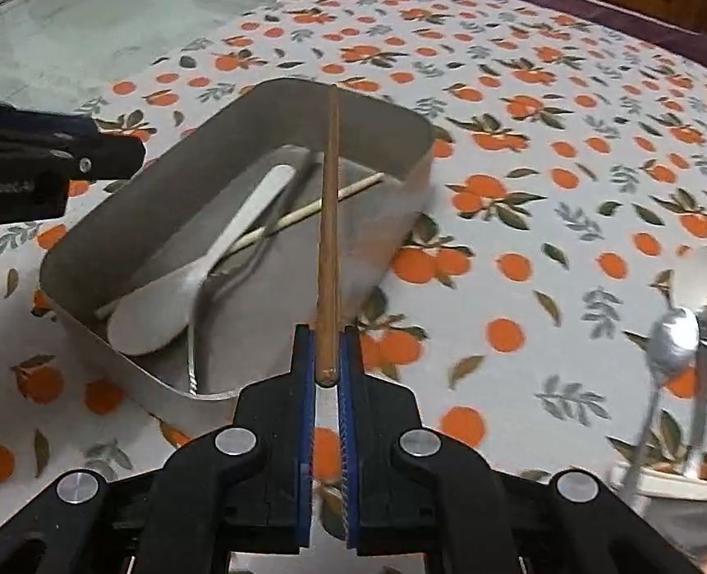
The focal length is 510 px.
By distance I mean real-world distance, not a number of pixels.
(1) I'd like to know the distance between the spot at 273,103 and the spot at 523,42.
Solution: 34.1 cm
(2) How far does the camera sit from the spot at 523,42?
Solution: 49.5 cm
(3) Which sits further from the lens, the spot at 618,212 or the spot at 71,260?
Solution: The spot at 618,212
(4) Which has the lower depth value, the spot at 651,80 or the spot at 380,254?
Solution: The spot at 380,254
